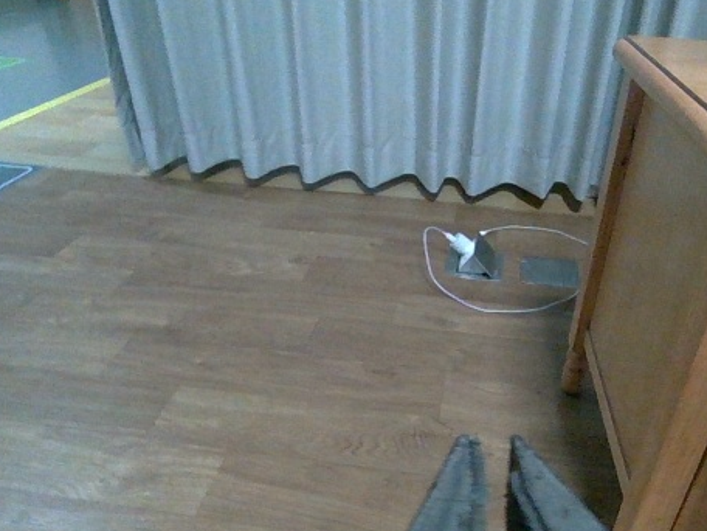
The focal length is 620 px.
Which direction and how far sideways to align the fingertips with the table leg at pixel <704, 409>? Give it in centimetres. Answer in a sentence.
To line the gripper up with the table leg at pixel <704, 409>, it needs to move 21.7cm right.
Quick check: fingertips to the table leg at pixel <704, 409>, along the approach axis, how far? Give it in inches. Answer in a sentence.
Along the gripper's pointing direction, the table leg at pixel <704, 409> lies ahead of the fingertips by 12.7in.
